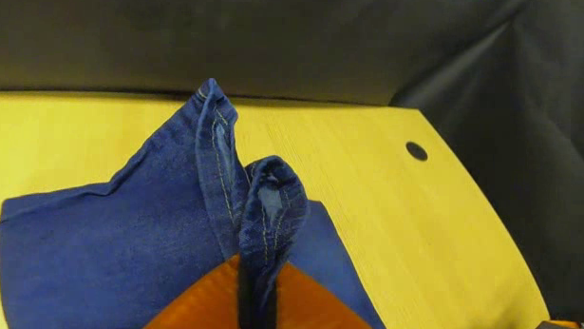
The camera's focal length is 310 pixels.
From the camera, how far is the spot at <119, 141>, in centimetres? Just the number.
32.6
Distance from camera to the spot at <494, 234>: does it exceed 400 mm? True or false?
true
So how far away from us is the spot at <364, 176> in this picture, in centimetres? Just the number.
47.5
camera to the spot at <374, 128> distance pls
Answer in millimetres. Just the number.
575
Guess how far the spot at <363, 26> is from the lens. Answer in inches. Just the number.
16.0
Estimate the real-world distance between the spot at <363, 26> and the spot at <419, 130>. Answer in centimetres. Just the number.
33.7
